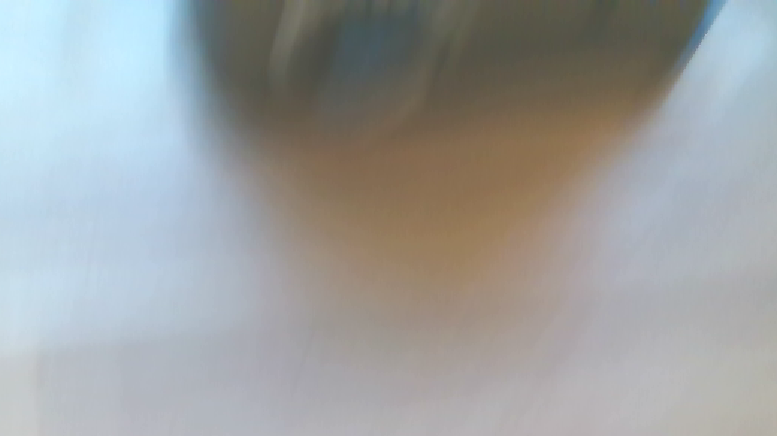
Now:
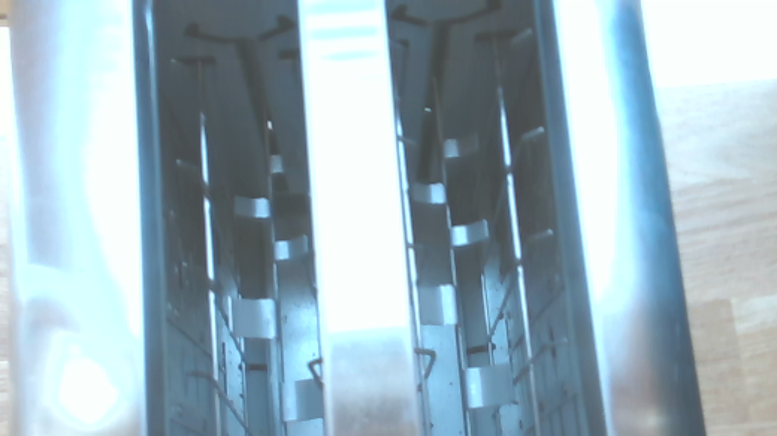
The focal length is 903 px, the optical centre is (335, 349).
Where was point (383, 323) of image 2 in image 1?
out of view
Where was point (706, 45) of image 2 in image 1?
out of view
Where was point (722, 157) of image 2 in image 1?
out of view
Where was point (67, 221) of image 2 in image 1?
out of view
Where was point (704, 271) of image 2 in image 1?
out of view
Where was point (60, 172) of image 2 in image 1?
out of view
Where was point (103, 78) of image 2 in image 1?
out of view
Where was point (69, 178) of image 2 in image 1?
out of view
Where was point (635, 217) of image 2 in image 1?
out of view
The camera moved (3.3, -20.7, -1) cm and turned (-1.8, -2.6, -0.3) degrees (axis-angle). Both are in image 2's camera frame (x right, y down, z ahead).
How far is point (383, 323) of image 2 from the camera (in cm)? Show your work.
Match in image 1: out of view, so can't triangulate
Estimated depth: about 17.6 cm
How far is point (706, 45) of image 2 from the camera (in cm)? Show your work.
Match in image 1: out of view, so can't triangulate
Estimated depth: about 36.5 cm
